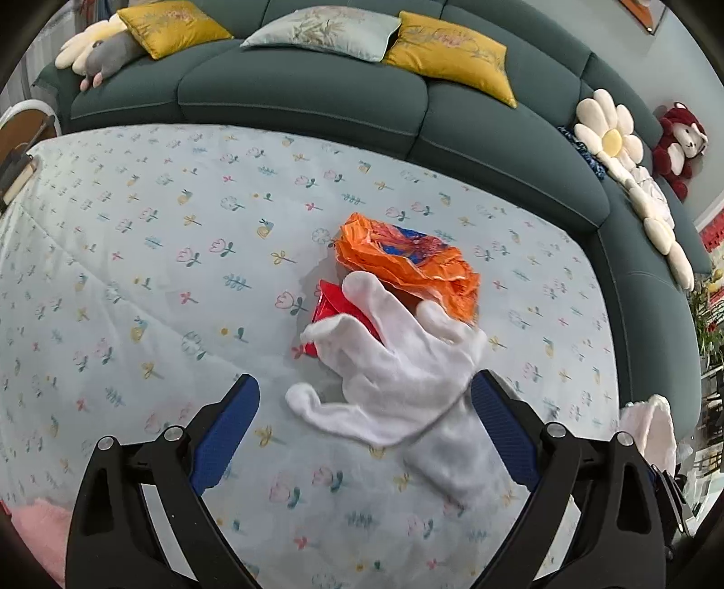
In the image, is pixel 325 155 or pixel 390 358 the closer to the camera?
pixel 390 358

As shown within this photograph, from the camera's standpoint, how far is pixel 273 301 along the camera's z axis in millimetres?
196

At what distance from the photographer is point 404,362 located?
0.510ft

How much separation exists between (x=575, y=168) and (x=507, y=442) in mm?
915

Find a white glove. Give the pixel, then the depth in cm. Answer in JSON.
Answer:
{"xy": [398, 367], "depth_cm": 15.4}

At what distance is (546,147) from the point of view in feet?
1.947

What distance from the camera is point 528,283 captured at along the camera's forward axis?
26.2cm

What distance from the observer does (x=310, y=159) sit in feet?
0.907

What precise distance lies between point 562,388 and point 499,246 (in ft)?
0.545

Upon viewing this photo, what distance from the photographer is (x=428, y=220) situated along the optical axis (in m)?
0.269

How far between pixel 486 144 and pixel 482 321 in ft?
1.858

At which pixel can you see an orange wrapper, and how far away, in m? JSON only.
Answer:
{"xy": [407, 261], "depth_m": 0.178}

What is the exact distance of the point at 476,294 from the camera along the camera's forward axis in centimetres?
22.8

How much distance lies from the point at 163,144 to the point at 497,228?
428 millimetres

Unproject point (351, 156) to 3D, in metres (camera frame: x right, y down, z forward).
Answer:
(-0.013, -0.158, 0.292)

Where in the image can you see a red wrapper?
(335,309)

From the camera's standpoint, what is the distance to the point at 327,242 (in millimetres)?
231

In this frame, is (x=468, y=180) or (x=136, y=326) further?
(x=468, y=180)

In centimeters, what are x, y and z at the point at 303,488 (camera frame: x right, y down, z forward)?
(-3.8, 12.2, 14.2)

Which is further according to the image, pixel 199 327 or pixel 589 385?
pixel 589 385
